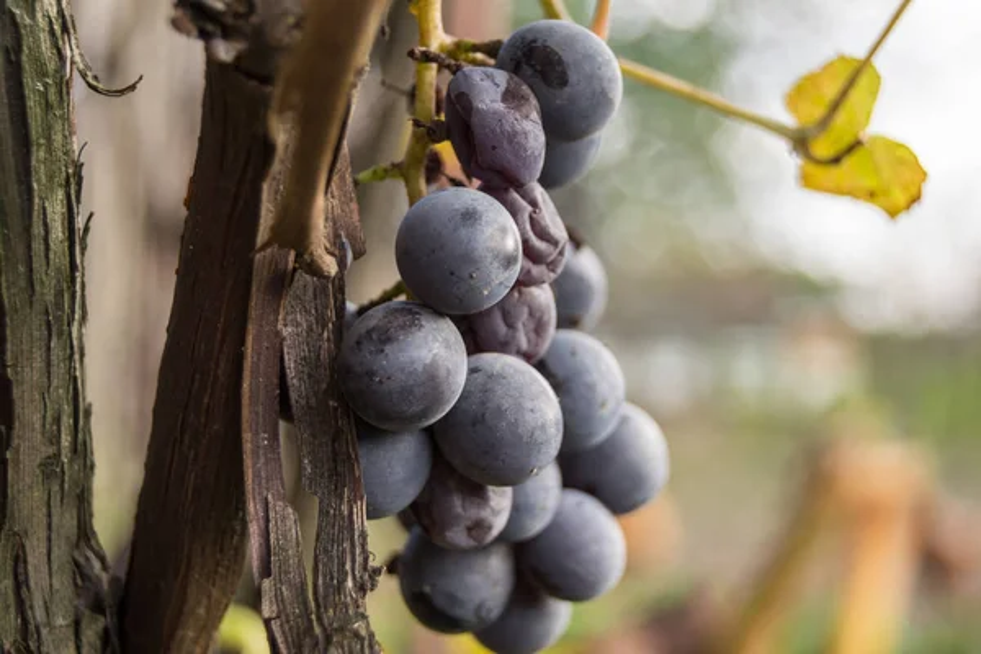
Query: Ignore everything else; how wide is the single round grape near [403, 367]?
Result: 0.015 meters
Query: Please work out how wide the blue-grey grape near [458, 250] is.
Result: 0.015 meters
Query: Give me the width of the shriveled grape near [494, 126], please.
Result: 0.011 meters
